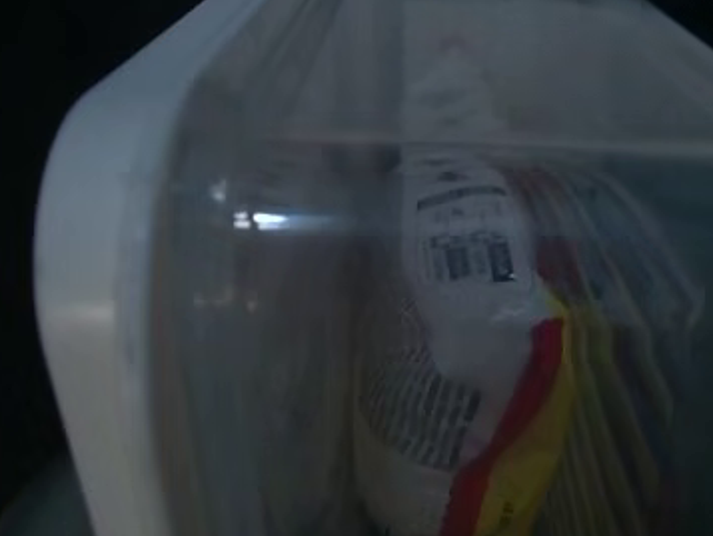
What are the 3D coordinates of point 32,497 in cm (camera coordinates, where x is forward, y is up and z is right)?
(7.3, -2.0, -2.8)

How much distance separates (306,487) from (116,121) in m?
0.051

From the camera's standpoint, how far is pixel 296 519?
3.69 inches

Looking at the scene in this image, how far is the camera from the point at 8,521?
7.0 centimetres

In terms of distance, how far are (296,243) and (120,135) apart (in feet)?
0.136

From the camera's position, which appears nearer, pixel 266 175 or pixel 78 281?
pixel 78 281

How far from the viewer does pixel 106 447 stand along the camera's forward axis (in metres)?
0.075

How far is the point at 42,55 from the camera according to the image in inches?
24.04

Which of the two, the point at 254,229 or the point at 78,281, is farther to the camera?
the point at 254,229

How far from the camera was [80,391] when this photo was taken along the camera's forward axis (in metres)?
0.077

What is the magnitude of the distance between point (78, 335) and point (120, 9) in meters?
0.571

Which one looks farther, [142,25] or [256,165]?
[142,25]

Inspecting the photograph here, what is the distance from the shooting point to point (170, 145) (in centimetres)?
10.2

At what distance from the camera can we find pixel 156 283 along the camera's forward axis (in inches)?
3.35

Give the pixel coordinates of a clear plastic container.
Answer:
[466,387]

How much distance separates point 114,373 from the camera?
0.077 meters

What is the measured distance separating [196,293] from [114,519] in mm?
30

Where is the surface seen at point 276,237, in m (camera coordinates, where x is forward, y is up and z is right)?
(0.133, 0.005, -0.013)
